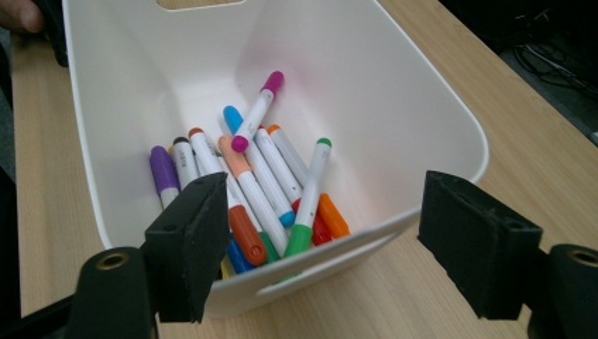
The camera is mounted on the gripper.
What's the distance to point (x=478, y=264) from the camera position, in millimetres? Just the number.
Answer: 73
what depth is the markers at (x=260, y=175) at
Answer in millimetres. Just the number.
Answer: 269
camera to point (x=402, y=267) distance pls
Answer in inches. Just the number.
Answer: 10.5
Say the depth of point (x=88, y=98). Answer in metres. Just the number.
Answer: 0.144
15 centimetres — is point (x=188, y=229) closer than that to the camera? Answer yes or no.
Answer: yes
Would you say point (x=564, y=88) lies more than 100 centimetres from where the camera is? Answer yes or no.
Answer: yes
